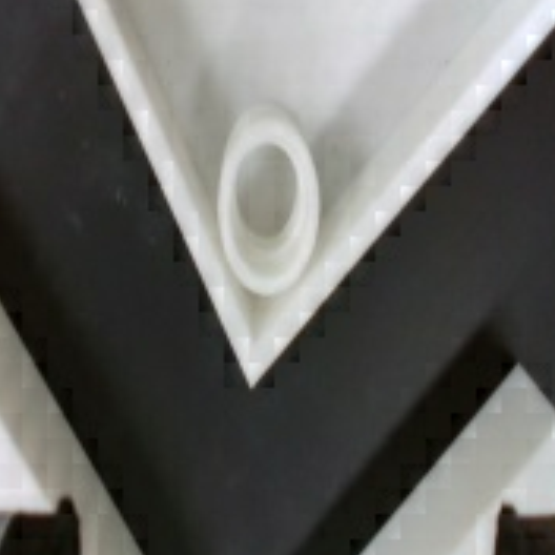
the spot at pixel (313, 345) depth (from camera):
19.8 cm
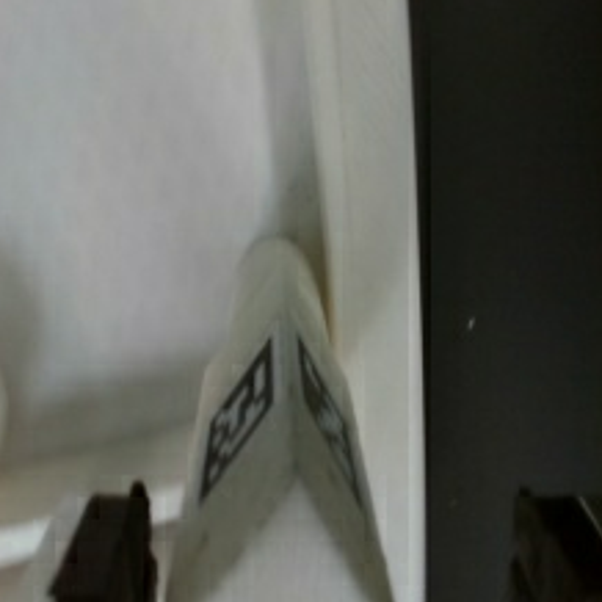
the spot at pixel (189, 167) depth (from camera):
15.1 cm
